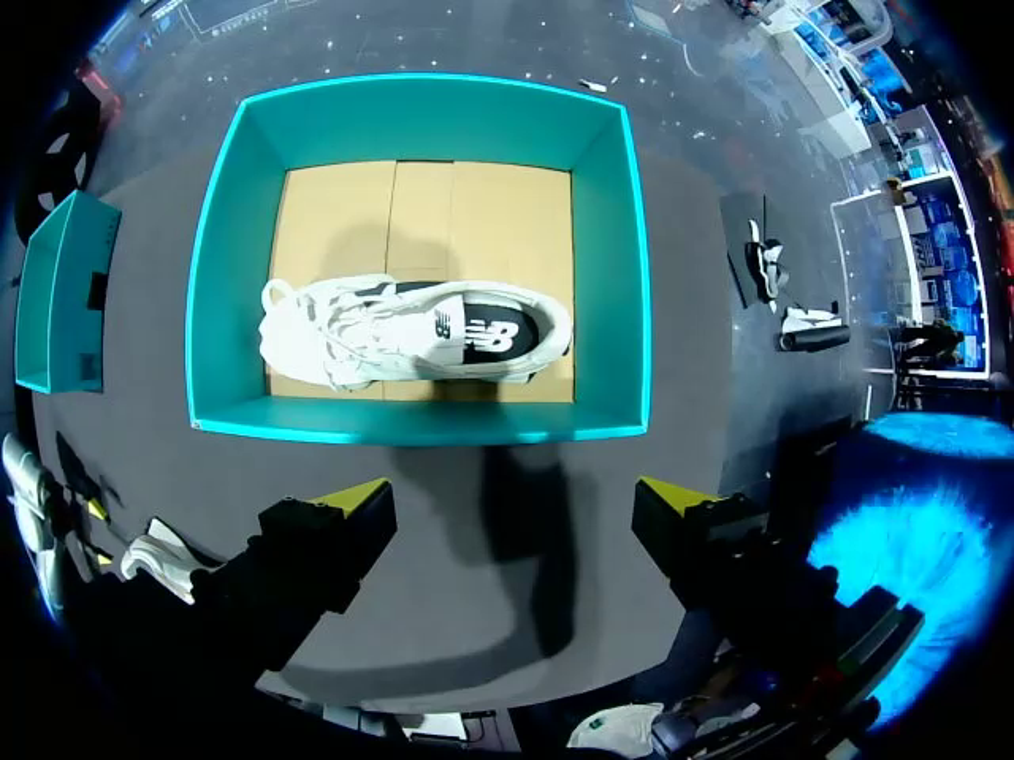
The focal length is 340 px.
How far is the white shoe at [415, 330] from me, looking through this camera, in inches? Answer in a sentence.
In camera coordinates, the white shoe at [415, 330] has a depth of 9.7 inches.
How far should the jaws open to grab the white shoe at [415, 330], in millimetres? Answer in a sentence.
The white shoe at [415, 330] is roughly 71 millimetres across.
